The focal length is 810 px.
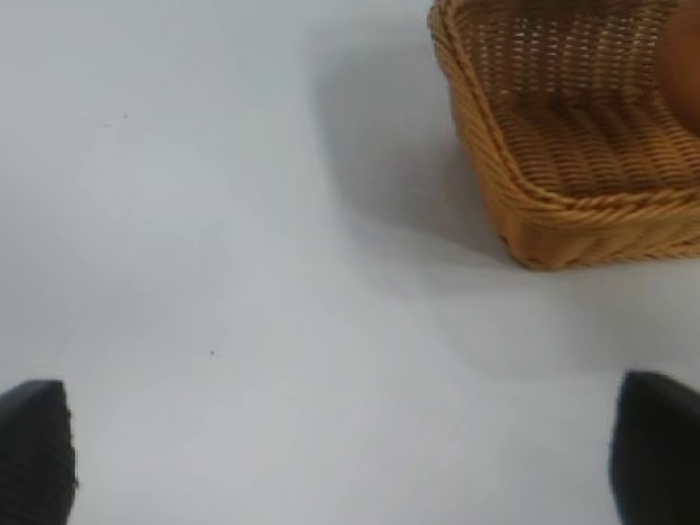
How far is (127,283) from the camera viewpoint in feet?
1.470

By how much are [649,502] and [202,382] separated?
32.5 centimetres

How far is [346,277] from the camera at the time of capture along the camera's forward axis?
0.463 metres

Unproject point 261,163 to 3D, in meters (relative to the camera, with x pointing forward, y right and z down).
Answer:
(0.513, -0.056, -0.063)

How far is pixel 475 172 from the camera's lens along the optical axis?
47.4cm

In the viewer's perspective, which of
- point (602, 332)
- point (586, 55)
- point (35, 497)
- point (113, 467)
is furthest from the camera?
point (586, 55)

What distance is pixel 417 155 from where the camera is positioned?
20.86 inches

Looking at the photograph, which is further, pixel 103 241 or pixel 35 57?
pixel 35 57

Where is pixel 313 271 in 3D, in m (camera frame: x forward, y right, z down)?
(0.464, -0.021, 0.005)

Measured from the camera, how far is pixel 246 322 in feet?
1.439

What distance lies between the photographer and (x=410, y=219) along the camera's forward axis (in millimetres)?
494

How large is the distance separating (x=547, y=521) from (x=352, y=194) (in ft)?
0.735

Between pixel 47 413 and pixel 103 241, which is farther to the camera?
pixel 103 241

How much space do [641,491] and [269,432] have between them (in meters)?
0.300

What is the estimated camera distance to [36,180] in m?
0.490

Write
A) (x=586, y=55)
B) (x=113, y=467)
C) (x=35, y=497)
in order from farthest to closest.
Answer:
(x=586, y=55) > (x=113, y=467) > (x=35, y=497)

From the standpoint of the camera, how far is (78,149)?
0.508m

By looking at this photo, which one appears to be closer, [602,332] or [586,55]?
[602,332]

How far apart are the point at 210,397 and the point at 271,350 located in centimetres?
4.1

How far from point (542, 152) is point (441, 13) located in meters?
0.108

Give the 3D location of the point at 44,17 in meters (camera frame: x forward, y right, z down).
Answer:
(0.586, -0.220, -0.176)

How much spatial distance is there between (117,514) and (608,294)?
0.956 feet

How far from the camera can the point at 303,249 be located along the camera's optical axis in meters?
0.474
